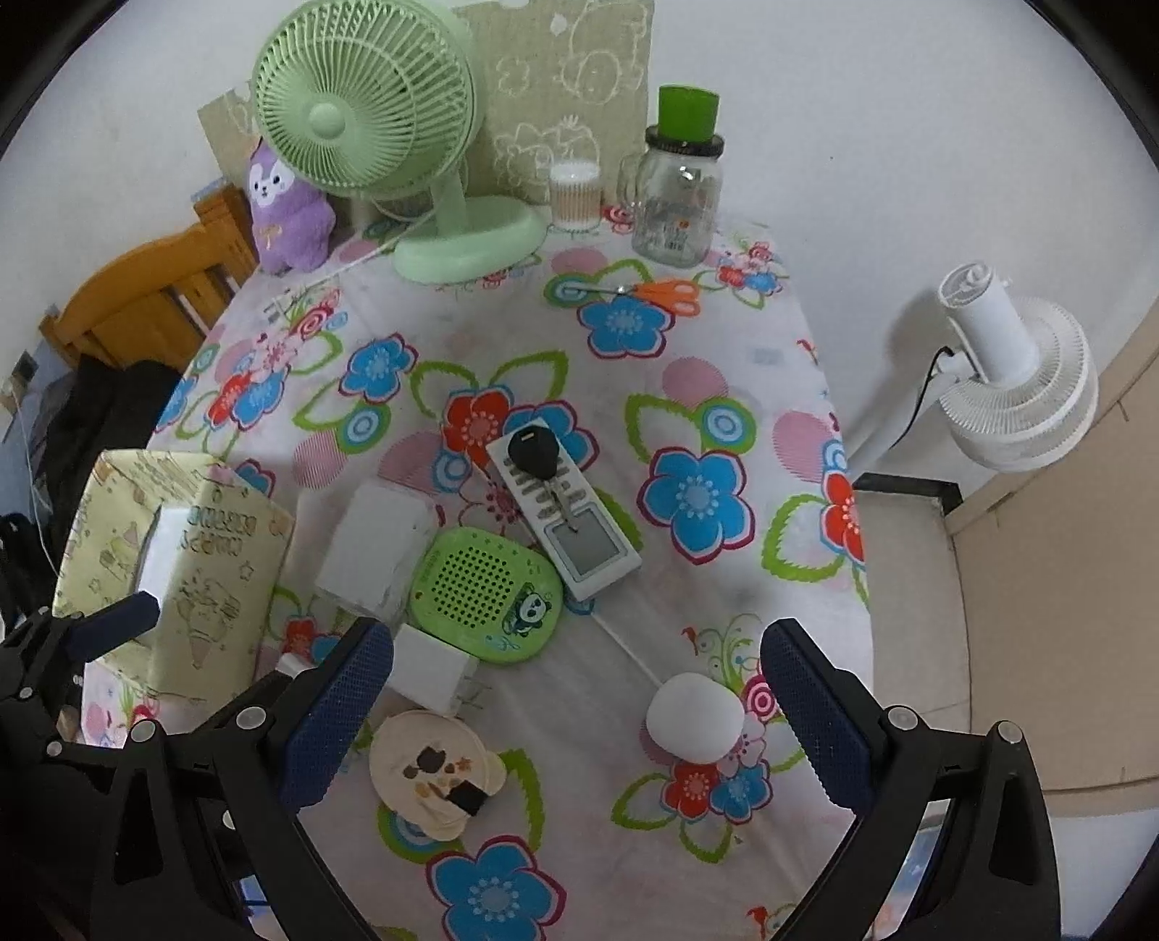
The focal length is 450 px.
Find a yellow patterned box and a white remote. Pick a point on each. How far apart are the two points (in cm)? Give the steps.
Yellow patterned box: at (211, 589), depth ≈ 19.8 cm
White remote: at (581, 541), depth ≈ 26.0 cm
Offset across the image ≈ 22.5 cm
Depth offset = 26.0 - 19.8 = 6.2 cm
Straight-line distance = sqrt(offset across the image^2 + depth offset^2) = sqrt(22.5^2 + 6.2^2) = 23.3 cm
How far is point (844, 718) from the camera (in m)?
0.07
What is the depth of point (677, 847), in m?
0.19
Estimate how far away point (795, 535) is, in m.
0.28
